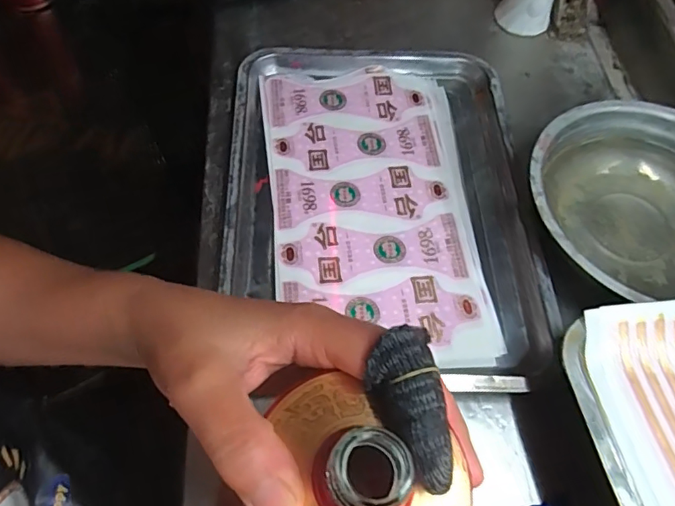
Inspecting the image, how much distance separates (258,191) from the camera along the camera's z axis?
45.3 centimetres

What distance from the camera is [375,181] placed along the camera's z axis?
0.463m

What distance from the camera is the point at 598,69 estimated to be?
57.3 centimetres

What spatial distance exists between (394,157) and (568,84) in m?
0.227

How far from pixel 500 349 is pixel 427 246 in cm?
10.0

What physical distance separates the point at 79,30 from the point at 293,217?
0.622 m

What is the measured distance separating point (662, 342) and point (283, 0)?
0.499 m

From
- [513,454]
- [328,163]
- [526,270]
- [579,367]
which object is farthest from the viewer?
[328,163]

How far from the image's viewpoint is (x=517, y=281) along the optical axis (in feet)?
1.371

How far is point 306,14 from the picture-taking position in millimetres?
579

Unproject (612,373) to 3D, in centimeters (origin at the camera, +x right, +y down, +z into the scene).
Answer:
(17.6, 7.7, 34.2)

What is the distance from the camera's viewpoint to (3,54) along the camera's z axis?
0.769 meters

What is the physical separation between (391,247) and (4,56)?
2.377 feet

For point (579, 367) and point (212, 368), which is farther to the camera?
point (579, 367)

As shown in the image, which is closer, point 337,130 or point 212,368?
point 212,368

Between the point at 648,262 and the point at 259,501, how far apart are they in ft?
1.316

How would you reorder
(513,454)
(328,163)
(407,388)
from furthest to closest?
(328,163) → (513,454) → (407,388)

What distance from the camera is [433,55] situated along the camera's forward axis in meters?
0.527

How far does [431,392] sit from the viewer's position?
180mm

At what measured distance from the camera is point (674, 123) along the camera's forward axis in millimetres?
463

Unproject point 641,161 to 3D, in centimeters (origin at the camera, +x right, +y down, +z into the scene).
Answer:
(27.0, -8.2, 47.4)

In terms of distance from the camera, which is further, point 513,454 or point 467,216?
point 467,216

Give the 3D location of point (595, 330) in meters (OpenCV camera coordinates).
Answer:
(0.168, 0.050, 0.345)
